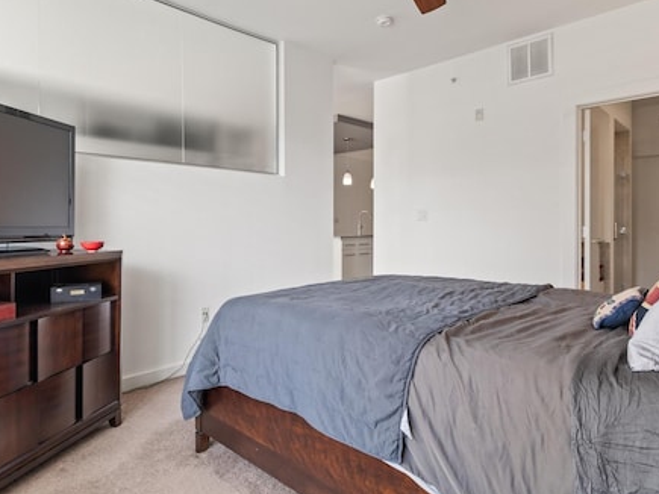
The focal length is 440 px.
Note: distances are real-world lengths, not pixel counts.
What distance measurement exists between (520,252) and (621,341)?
2771 mm

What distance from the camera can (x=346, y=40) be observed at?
3.74m

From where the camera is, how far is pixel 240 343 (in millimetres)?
1861

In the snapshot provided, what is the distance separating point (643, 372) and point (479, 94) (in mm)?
3568

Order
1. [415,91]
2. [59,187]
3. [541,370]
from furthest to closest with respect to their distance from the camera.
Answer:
1. [415,91]
2. [59,187]
3. [541,370]

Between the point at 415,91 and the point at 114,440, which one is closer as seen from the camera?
the point at 114,440

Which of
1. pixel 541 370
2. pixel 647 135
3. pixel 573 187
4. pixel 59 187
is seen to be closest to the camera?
pixel 541 370

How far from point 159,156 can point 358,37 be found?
201cm

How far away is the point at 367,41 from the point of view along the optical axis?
12.4 ft

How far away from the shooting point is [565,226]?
381cm

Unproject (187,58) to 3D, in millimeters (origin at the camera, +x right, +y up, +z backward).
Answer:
(-1071, 1416, -3073)

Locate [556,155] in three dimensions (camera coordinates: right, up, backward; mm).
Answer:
(1869, 780, -3832)

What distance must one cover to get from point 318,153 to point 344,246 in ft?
8.17

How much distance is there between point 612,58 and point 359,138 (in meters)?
4.39

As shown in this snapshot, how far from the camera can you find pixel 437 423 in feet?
4.34

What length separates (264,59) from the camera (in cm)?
363

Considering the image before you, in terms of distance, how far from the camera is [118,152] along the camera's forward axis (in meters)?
2.69

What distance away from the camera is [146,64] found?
9.29ft

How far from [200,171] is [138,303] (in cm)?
105

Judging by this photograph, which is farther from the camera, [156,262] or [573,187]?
[573,187]

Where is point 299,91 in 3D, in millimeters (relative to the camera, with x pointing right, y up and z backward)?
(-287, 1420, -3870)

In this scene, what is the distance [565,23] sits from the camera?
12.0ft

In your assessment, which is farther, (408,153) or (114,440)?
(408,153)
